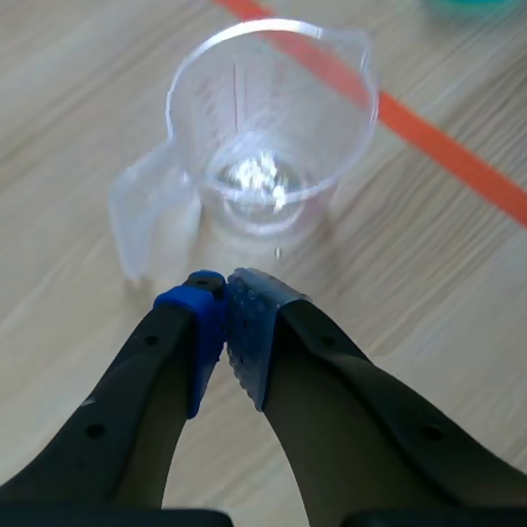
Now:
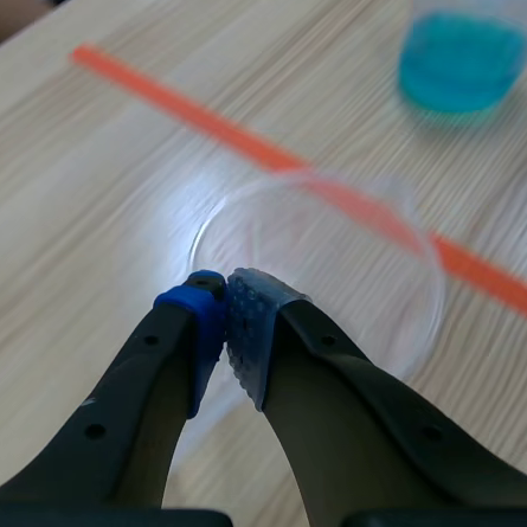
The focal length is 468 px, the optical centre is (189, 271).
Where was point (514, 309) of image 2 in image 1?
[469, 188]
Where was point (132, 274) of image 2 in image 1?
[136, 122]
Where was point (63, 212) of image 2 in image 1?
[83, 64]
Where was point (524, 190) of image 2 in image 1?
[514, 84]
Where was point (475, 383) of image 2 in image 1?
[415, 243]
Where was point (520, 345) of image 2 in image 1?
[464, 218]
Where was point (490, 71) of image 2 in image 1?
out of view
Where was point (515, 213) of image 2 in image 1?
[498, 105]
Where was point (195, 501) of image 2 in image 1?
hidden
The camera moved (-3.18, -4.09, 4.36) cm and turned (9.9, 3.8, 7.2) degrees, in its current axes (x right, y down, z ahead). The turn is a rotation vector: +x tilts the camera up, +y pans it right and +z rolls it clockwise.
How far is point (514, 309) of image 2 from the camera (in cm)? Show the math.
In image 1: (469, 188)
Lens distortion: small
Corrected for the turn = (469, 188) rotated by (-9.9, -3.8, -7.2) degrees = (416, 241)
Shift in x = 416 - 514 = -98 px
Pixels from centre = 416 - 189 = 227 px
Depth = (focal length · move right - pixels from centre · move ahead) / shift = (468 · (-3.18) - 227 · 4.36) / (-98) = (-1488.24 - 989.72) / (-98) = -2477.96 / (-98) = 25.3 cm
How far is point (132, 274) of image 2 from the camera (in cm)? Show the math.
In image 1: (136, 122)
Lens distortion: small
Corrected for the turn = (136, 122) rotated by (-9.9, -3.8, -7.2) degrees = (94, 215)
Shift in y = 215 - 274 = -59 px
Pixels from centre = 215 - 271 = -56 px
Depth = (focal length · move down - pixels from centre · move ahead) / shift = (468 · (-4.09) - (-56) · 4.36) / (-59) = (-1914.12 - (-244.16)) / (-59) = -1669.96 / (-59) = 28.3 cm
